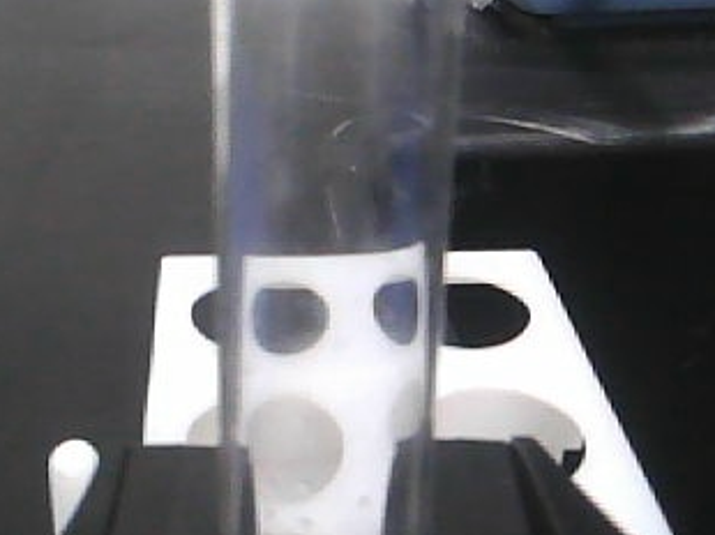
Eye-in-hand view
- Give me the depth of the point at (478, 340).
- 187 millimetres
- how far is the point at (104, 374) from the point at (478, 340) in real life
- 170 millimetres
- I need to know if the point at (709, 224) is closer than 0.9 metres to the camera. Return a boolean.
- true
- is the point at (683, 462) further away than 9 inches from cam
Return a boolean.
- true
